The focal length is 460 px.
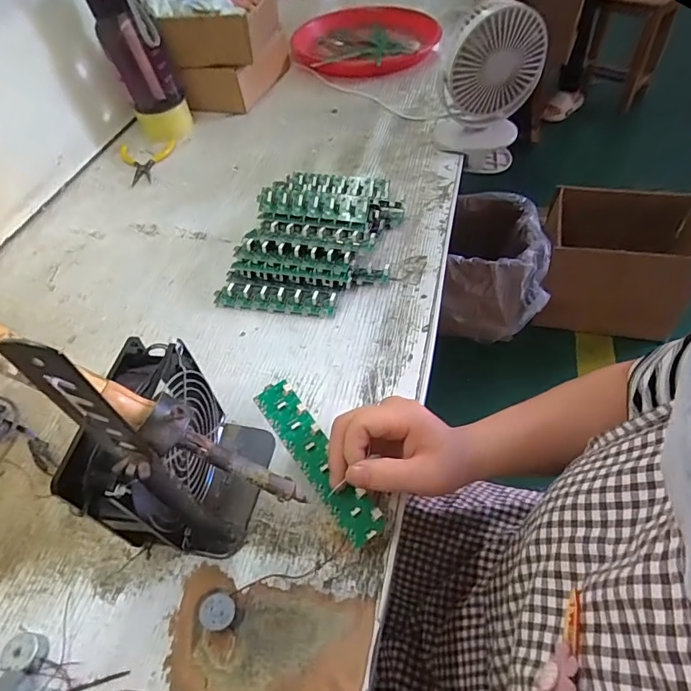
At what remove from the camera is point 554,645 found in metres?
0.252

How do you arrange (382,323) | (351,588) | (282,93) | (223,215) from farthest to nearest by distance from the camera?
(282,93), (223,215), (382,323), (351,588)

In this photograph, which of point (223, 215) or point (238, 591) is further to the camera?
point (223, 215)

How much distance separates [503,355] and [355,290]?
89.9 centimetres

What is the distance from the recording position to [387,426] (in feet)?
1.057

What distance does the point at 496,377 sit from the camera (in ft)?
4.267

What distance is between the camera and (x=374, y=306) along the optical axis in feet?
1.640

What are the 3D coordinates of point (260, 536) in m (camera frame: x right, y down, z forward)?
(-0.066, 0.150, 0.361)

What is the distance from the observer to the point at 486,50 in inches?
23.65

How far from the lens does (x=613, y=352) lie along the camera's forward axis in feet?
4.073

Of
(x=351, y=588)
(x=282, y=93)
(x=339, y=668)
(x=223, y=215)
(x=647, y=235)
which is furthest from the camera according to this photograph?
(x=647, y=235)

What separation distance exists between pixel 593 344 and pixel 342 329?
1.011 m

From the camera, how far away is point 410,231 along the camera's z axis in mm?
573

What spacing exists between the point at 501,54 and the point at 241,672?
2.200 ft

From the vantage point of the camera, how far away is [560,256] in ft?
3.645

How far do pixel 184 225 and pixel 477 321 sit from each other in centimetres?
77.0

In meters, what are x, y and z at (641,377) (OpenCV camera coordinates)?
(0.237, 0.026, 0.361)

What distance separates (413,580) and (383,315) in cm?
31.9

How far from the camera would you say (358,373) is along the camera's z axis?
1.476ft

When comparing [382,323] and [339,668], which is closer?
[339,668]

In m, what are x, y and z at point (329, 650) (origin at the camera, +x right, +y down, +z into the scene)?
(-0.011, 0.206, 0.309)

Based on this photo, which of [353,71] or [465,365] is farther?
[465,365]

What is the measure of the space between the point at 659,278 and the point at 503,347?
1.472 feet
